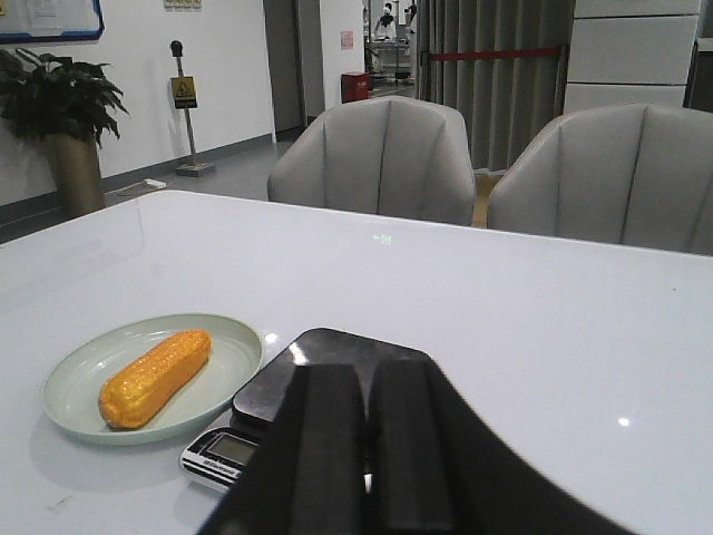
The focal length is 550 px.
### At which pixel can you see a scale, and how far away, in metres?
(323, 351), 0.511m

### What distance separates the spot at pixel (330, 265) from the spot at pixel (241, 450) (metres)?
0.407m

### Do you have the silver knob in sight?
no

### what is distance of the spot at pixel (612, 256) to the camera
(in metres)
0.791m

